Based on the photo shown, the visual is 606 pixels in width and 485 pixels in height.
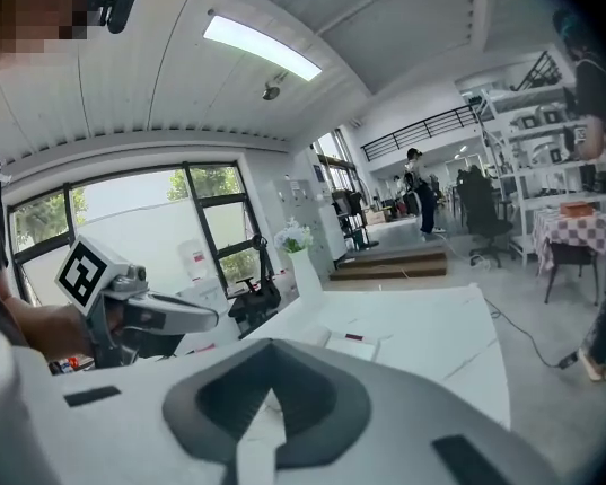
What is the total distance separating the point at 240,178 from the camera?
289.6 cm

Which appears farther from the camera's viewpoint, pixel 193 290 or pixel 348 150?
pixel 348 150

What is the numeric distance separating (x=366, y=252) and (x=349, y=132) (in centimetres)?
475.9

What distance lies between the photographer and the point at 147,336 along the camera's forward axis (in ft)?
0.427

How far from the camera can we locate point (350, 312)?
549mm

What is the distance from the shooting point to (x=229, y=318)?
1.700 m

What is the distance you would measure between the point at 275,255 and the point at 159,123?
101.87 inches

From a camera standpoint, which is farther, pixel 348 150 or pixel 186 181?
pixel 348 150

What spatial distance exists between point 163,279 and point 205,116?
231.0 cm

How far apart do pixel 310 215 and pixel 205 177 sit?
1.871m

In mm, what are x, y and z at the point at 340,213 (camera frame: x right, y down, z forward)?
(903, -698, 4141)

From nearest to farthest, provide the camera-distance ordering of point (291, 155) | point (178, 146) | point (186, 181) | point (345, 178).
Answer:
point (178, 146), point (186, 181), point (291, 155), point (345, 178)

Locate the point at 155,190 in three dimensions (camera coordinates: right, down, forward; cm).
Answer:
(-207.2, -80.9, 187.4)

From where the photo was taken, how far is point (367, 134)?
5380 mm

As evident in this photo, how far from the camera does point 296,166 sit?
368.6cm

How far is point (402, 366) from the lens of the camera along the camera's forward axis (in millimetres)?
280

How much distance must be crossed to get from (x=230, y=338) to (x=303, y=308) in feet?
4.907

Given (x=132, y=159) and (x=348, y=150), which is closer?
(x=132, y=159)

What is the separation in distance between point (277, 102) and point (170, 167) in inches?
73.10

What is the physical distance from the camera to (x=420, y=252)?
2.387 meters

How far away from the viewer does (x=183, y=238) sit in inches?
82.14

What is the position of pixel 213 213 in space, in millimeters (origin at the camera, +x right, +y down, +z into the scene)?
(-1417, -486, 2507)

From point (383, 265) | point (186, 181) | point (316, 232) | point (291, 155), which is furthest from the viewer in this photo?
point (291, 155)
